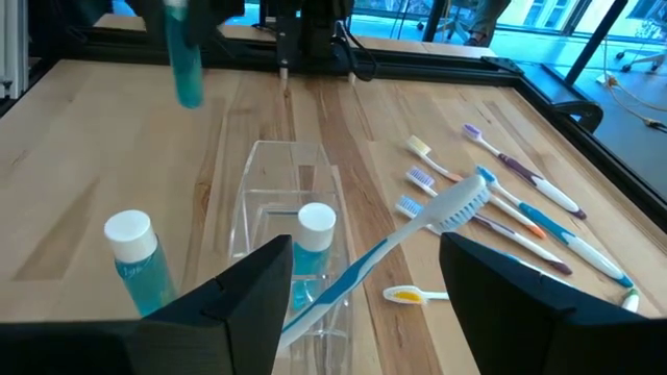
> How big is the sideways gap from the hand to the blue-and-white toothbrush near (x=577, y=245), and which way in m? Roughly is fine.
0.23m to the right
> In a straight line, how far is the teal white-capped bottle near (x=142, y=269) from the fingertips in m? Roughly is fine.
approximately 0.15m
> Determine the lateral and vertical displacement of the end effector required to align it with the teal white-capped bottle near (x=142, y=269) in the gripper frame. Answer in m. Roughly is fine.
0.12m to the left; 0.06m down
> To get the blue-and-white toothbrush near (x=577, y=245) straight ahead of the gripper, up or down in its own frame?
down
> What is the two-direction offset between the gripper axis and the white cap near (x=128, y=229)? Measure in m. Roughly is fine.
0.12m to the left; 0.03m down
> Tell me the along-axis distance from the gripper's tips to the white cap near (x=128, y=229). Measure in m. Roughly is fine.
approximately 0.06m
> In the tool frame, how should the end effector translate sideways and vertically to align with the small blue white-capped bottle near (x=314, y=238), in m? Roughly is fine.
0.03m to the left; 0.04m down
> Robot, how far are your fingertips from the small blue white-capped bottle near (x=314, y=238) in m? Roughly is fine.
approximately 0.09m
